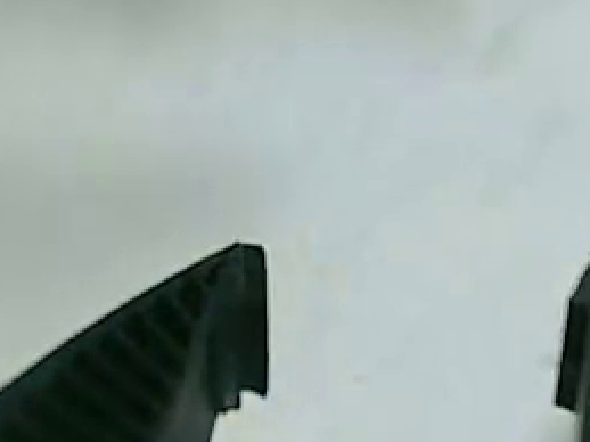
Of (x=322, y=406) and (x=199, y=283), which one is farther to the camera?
(x=322, y=406)

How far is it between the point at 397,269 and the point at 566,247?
29mm

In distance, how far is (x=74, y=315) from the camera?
0.544ft

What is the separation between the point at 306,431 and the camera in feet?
0.577

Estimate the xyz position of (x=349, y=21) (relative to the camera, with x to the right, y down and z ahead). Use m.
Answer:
(0.008, -0.031, 0.157)

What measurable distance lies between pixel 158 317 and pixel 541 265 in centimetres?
7.9

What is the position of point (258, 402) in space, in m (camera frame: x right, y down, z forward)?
(-0.006, 0.030, 0.173)

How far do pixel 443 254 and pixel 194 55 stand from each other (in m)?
0.052

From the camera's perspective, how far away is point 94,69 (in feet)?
0.511

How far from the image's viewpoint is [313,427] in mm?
176

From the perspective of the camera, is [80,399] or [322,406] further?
[322,406]

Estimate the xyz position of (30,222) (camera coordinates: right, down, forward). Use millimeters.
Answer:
(-41, 0, 161)

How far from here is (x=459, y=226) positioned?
0.553 feet

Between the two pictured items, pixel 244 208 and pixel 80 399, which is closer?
pixel 80 399

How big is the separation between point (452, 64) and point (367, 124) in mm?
16

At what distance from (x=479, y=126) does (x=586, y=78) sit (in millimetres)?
19

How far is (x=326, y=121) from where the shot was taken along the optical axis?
0.162 m

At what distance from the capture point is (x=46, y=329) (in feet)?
0.545

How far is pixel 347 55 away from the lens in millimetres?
159

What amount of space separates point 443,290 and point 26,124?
0.072 metres

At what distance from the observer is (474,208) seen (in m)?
0.168
